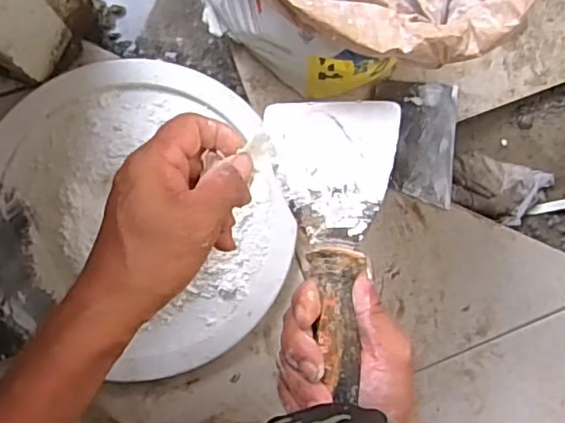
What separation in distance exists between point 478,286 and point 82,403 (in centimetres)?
45.2

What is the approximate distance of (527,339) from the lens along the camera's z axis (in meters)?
0.657

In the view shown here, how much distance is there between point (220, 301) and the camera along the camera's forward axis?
0.616 meters

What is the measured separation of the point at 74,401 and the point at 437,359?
0.423 metres

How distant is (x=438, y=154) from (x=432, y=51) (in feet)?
1.118

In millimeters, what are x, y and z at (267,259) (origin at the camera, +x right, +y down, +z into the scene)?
(-14, 47, 618)

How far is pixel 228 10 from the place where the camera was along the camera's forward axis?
1.899 feet

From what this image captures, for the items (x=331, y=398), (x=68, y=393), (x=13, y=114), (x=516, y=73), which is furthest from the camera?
(x=516, y=73)

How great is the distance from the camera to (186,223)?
344 millimetres

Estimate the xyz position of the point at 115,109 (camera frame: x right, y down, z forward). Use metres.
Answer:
(-0.160, -0.100, 0.605)

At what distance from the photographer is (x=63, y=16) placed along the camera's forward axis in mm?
591

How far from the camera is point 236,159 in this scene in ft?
1.260

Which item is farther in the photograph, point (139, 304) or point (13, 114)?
point (13, 114)

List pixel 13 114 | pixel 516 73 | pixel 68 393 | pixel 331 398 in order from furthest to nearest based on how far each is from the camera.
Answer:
1. pixel 516 73
2. pixel 13 114
3. pixel 331 398
4. pixel 68 393

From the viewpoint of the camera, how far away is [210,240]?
1.151 feet

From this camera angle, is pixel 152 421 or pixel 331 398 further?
pixel 152 421

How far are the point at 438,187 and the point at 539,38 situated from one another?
9.25 inches

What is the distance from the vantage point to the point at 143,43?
0.701m

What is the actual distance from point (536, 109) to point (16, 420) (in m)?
0.647

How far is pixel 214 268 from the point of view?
61.1 cm

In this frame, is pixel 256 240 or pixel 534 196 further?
pixel 534 196

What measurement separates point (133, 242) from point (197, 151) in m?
0.075

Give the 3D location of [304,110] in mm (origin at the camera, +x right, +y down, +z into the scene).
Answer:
(15, -66, 399)
